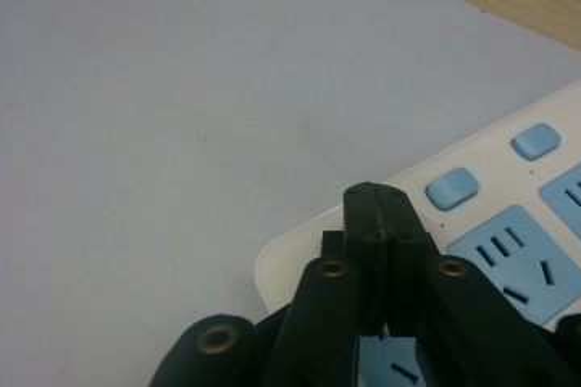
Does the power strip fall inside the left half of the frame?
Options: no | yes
no
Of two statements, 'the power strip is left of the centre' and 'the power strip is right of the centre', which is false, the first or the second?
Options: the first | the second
the first
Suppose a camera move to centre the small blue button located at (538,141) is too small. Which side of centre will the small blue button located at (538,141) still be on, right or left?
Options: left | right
right
